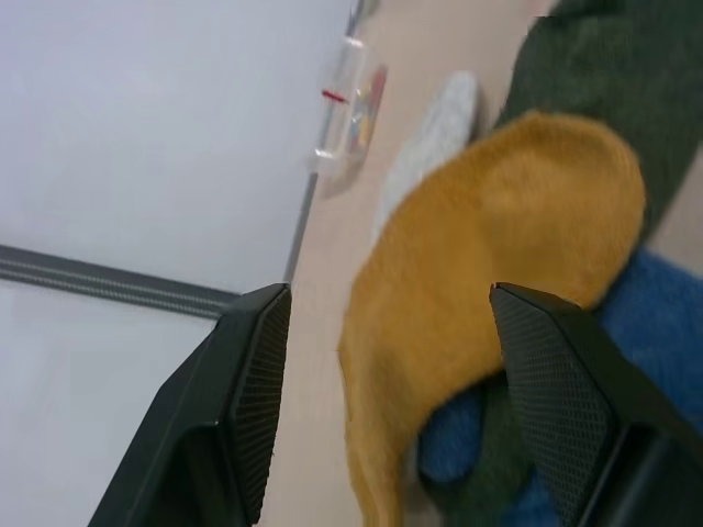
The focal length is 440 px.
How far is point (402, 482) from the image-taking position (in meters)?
0.137

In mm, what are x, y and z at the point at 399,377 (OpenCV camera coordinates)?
(15, 35, 136)

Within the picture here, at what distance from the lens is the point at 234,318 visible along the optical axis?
79 millimetres

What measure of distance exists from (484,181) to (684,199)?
0.174 feet

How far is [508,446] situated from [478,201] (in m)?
0.070

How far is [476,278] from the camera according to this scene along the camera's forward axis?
0.402 feet

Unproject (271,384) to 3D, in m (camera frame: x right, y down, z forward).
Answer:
(-0.015, 0.022, 0.080)

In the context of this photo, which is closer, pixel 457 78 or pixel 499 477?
pixel 499 477

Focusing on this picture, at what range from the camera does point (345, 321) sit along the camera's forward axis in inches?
7.66

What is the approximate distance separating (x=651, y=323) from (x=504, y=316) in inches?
1.19

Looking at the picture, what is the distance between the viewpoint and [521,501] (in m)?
0.107

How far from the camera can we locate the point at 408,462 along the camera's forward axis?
0.443ft

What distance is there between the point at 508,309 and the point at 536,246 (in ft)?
0.060

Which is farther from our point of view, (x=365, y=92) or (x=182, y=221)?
(x=182, y=221)

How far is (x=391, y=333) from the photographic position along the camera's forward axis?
5.79 inches

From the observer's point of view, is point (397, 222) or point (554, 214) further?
point (397, 222)

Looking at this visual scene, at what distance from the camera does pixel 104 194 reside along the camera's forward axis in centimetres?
61.9
